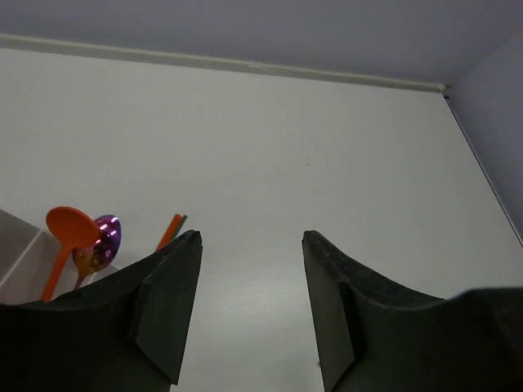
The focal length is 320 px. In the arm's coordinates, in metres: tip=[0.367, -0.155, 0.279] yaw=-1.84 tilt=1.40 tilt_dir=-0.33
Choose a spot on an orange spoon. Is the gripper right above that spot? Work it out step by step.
Orange spoon: at (69, 224)
Going straight down, the gripper lands at: (179, 317)
Error right in the image ≈ -0.107 m
Error up in the image ≈ 0.045 m
Image right, in the arm's axes = (cos(yaw), sin(yaw)) = (cos(-1.84), sin(-1.84)) = (-0.266, -0.964)
Image up, in the arm's axes = (-sin(yaw), cos(yaw)) = (0.964, -0.266)
Move = error right · image right + error up · image up = -0.107 · (-0.266, -0.964) + 0.045 · (0.964, -0.266) = (0.072, 0.091) m
Target = tip + move = (0.367, -0.155) + (0.072, 0.091) = (0.439, -0.064) m
Distance to move = √(0.072² + 0.091²) = 0.116 m
Lined up (within 0.02 m)? 0.116 ≥ 0.02, so no
